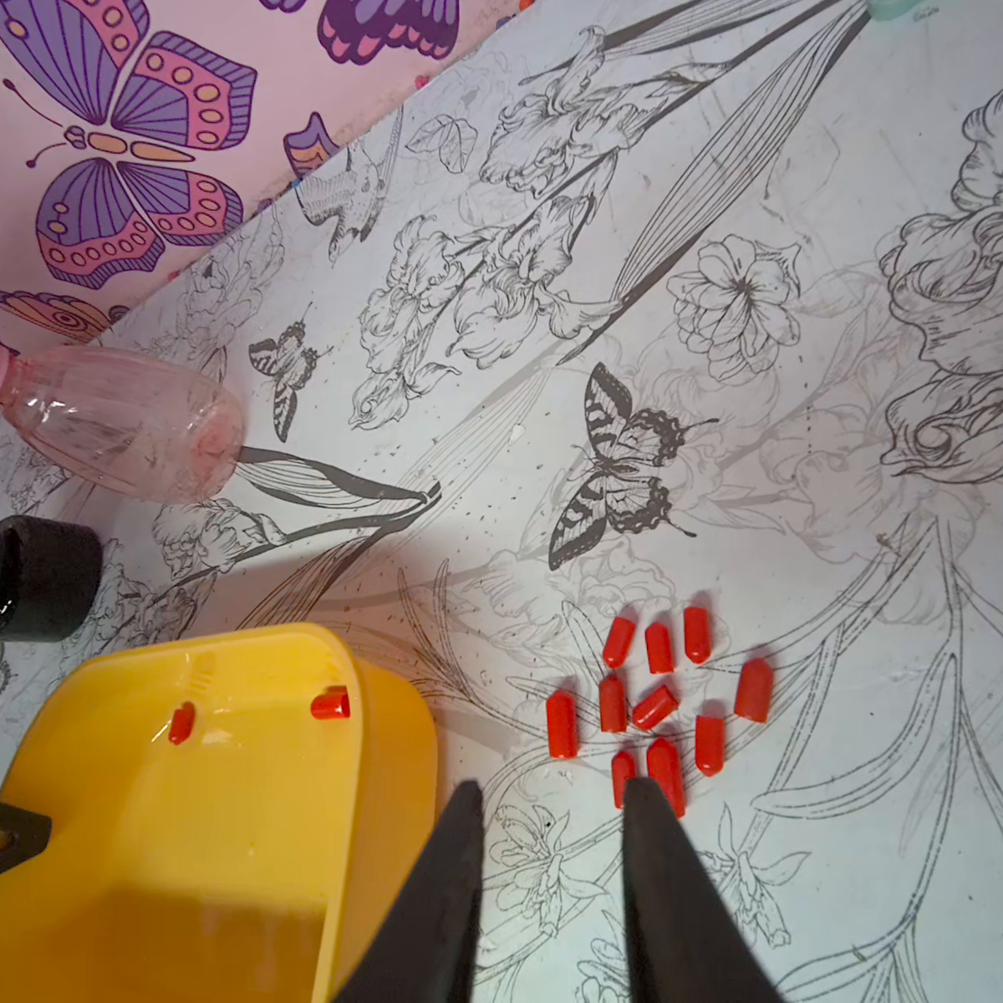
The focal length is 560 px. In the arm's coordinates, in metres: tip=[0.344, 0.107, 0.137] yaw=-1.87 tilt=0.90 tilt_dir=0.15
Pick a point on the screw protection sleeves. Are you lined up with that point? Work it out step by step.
Screw protection sleeves: at (656, 703)
Spot straight below the gripper: (728, 752)
Gap right in the picture: about -0.023 m
Gap up in the picture: about 0.015 m
Picture right, in the arm's axes = (cos(yaw), sin(yaw)) = (cos(-1.87), sin(-1.87)) = (-0.295, -0.956)
Picture up, in the arm's axes = (-sin(yaw), cos(yaw)) = (0.956, -0.295)
Move = gap right * picture right + gap up * picture up = -0.023 * (-0.295, -0.956) + 0.015 * (0.956, -0.295) = (0.021, 0.018) m
Goal = tip + move = (0.344, 0.107) + (0.021, 0.018) = (0.365, 0.125) m
Distance to move = sqrt(0.021^2 + 0.018^2) = 0.028 m
Lined up (within 0.02 m)? 0.028 >= 0.02, so no
